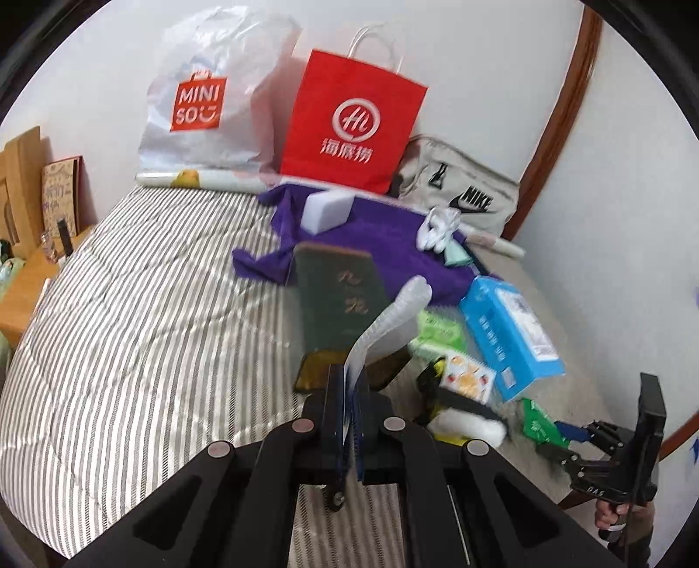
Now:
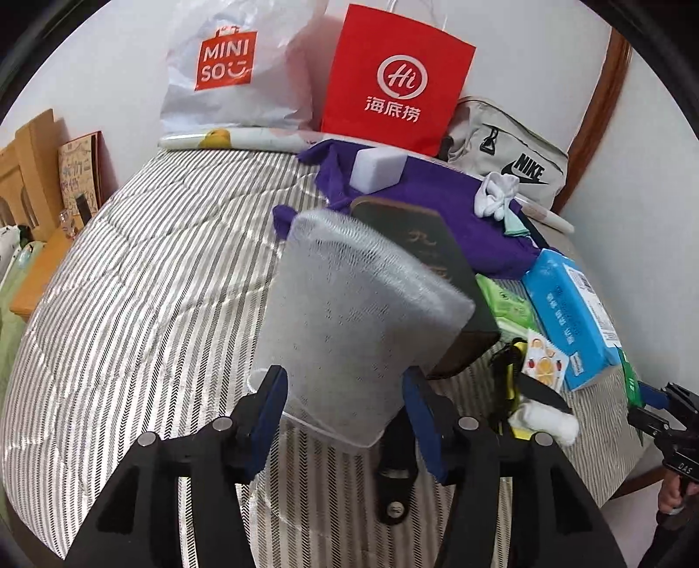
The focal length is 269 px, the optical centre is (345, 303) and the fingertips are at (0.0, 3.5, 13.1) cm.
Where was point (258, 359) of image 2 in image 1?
[219, 375]
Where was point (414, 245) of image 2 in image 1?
[340, 284]
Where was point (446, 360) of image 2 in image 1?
[368, 379]
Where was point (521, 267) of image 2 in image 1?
[459, 293]
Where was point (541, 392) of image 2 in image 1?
[462, 402]
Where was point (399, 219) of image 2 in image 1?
[332, 262]
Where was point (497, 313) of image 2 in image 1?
[423, 336]
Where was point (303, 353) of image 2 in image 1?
[254, 371]
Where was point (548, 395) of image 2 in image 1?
[471, 405]
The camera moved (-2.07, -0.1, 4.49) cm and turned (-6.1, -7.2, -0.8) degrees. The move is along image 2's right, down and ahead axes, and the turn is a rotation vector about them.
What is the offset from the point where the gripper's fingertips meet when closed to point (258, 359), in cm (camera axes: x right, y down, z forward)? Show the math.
In image 1: (219, 375)
Lens distortion: too large to triangulate
Depth ≈ 13.8 cm
Right of the camera ≈ -4.7 cm
Down from the camera ≈ 3.0 cm
Offset = (right, down, depth) − fingertips = (-4.7, 3.0, 13.8) − (0.0, 3.5, 13.1) = (-4.7, -0.5, 0.7) cm
Between the fingers? maybe
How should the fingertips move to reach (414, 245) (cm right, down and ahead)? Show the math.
In image 1: (340, 284)
Lens distortion: too large to triangulate
Depth ≈ 16.2 cm
Right of the camera ≈ 4.3 cm
Down from the camera ≈ -3.6 cm
Offset = (right, down, depth) − fingertips = (4.3, -3.6, 16.2) − (0.0, 3.5, 13.1) = (4.3, -7.1, 3.1) cm
Between the fingers? no
